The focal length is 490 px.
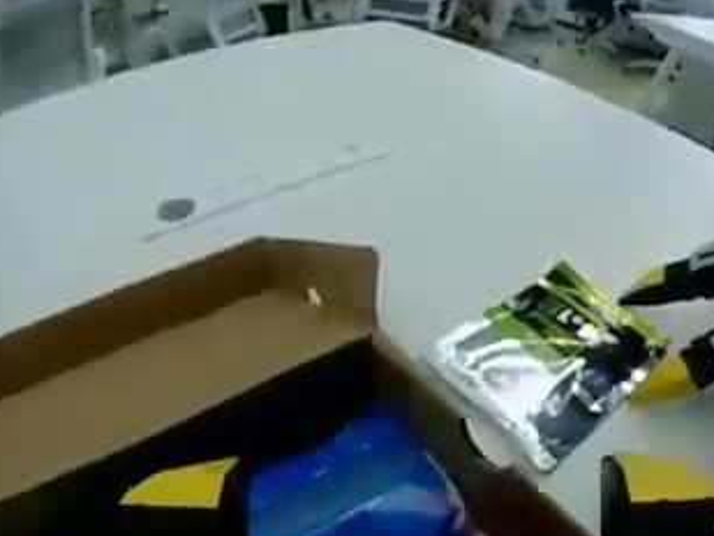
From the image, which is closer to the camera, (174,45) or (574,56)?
(174,45)

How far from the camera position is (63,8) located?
50.81 inches

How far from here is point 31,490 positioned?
15.8 cm

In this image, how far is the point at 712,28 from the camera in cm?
179.1

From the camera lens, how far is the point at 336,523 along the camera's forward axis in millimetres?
179

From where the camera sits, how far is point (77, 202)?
485mm

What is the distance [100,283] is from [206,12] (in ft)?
7.783

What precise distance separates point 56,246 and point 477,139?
1.626ft

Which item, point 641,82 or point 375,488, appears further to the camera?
point 641,82

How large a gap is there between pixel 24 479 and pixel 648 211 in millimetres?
568

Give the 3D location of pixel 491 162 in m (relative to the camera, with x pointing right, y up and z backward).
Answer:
(0.152, 0.120, -0.535)

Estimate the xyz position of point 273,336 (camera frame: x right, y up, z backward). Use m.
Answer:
(-0.046, -0.037, -0.264)

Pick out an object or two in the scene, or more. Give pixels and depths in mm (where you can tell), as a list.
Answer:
- brown cardboard shoe box (21,456)
- white round table (437,132): 591 mm

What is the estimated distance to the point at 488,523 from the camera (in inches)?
7.55

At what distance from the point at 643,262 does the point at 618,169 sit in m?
0.183

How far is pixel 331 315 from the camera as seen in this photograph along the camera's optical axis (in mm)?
265

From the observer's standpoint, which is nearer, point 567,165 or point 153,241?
point 153,241

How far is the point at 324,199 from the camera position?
474 mm
